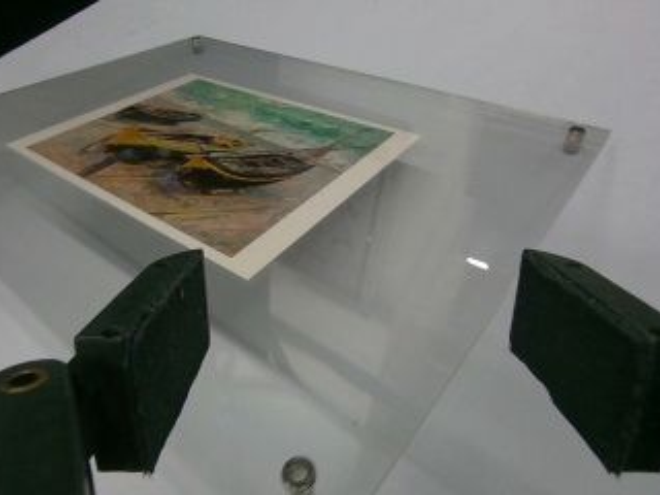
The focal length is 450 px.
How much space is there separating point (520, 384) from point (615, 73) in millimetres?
209

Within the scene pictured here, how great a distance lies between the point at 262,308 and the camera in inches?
8.09

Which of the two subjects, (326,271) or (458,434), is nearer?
(458,434)

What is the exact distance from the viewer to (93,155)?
218 mm

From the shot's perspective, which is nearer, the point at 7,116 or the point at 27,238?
the point at 27,238

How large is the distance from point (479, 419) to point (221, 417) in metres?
0.10

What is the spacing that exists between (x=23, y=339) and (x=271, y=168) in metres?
0.15

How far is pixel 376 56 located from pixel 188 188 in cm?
19.9

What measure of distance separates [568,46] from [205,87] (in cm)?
23.7

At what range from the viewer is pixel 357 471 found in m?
0.16

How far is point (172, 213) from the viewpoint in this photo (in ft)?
0.58

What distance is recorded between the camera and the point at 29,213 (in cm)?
27.9

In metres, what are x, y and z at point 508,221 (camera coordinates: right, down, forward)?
(0.084, -0.012, 0.212)

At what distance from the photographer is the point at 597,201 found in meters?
0.21

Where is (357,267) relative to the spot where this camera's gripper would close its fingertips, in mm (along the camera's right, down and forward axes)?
(6, 1, 99)

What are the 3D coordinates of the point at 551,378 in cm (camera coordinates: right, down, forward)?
(4.4, 2.6, 8.9)

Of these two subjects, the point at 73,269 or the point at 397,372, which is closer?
the point at 397,372

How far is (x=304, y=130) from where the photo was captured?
0.23 meters

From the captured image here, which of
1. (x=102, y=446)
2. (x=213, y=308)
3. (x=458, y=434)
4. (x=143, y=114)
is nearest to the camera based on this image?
(x=102, y=446)

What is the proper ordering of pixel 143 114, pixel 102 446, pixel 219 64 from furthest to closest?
pixel 219 64
pixel 143 114
pixel 102 446

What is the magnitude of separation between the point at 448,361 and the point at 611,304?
105mm

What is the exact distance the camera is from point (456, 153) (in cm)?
24.7

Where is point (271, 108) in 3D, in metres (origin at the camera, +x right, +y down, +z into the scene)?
(-0.034, -0.080, 0.257)

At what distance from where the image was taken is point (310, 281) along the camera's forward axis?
21.1 centimetres

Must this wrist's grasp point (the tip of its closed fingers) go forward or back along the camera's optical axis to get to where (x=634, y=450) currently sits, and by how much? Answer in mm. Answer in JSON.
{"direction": "back", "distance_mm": 42}

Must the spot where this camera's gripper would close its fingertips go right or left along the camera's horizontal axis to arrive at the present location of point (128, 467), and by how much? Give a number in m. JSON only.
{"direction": "left", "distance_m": 0.038}

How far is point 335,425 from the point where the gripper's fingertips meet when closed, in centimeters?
8.0
